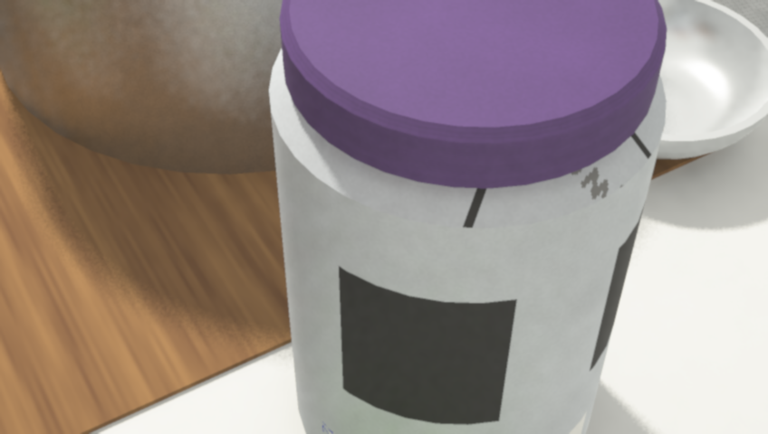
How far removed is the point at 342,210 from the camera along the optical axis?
0.211m

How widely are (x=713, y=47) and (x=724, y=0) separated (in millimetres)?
1680

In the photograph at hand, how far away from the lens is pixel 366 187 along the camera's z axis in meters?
0.206

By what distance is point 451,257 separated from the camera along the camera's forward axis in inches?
8.19

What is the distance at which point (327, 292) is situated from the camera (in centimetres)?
23.4

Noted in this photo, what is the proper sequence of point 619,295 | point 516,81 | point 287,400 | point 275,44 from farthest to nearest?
point 275,44 → point 287,400 → point 619,295 → point 516,81

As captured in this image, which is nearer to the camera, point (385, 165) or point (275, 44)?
point (385, 165)

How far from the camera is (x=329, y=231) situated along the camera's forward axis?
0.718 ft

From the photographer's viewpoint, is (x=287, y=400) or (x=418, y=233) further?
(x=287, y=400)

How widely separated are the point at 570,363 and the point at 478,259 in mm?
51

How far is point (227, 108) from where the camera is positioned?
1.153 ft

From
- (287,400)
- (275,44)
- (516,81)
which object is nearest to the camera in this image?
(516,81)

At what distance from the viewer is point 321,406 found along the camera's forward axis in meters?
0.271

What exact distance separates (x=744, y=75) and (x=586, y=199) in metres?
0.211

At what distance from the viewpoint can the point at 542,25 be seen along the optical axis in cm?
21.1

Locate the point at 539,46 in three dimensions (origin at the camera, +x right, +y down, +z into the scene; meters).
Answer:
(0.029, -0.032, 0.207)

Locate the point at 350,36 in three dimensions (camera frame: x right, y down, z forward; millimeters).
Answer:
(-6, -34, 208)

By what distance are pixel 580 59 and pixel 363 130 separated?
1.68 inches

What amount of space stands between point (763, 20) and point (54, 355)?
1826mm

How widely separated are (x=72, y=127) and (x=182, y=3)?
0.265 feet

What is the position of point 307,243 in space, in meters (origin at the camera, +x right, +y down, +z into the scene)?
(-0.016, 0.006, 0.230)

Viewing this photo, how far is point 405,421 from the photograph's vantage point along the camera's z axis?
0.251 m

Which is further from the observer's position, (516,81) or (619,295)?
(619,295)
